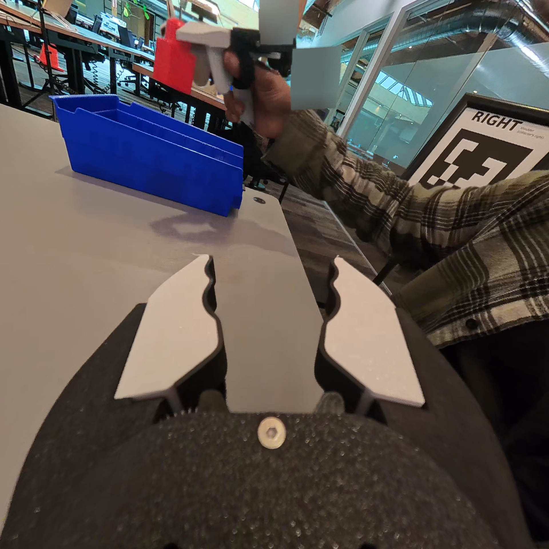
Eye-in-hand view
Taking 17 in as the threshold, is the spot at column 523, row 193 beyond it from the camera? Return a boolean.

False

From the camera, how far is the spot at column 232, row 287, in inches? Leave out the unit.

12.3

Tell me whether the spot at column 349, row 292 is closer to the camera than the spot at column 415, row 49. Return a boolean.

True

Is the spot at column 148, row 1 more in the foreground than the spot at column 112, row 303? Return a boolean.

False

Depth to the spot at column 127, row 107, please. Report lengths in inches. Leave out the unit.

19.5

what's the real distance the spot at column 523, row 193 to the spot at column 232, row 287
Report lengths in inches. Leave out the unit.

15.1

